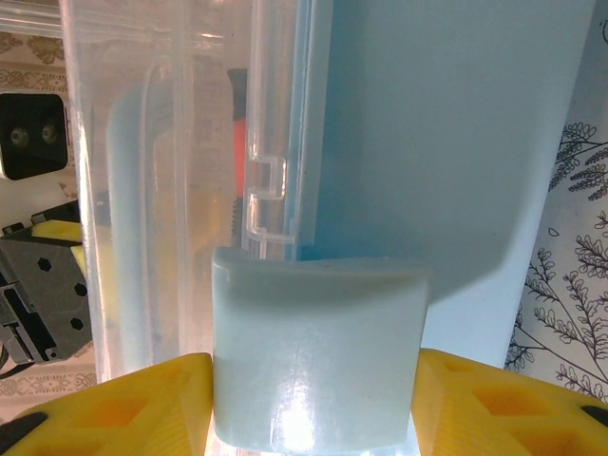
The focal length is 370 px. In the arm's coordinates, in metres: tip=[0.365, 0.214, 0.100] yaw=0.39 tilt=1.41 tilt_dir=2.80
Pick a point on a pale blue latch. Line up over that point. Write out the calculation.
Pale blue latch: pixel (318, 351)
Spot straight below the gripper: (588, 357)
Error right in the picture ≈ 0.015 m (measured in the arm's xy plane; from this camera angle, the point appears left of the landing spot)
Error up in the picture ≈ 0.005 m
Picture right, in the arm's axes = (cos(yaw), sin(yaw)) = (cos(0.39), sin(0.39)) = (0.925, 0.380)
Picture up, in the arm's axes = (-sin(yaw), cos(yaw)) = (-0.380, 0.925)
Move = error right × picture right + error up × picture up = 0.015 × (0.925, 0.380) + 0.005 × (-0.380, 0.925) = (0.012, 0.010) m
Goal = tip + move = (0.365, 0.214) + (0.012, 0.010) = (0.377, 0.224) m
Distance to move = √(0.012² + 0.010²) = 0.016 m
Already lined up (within 0.02 m)? 0.016 < 0.02, so yes
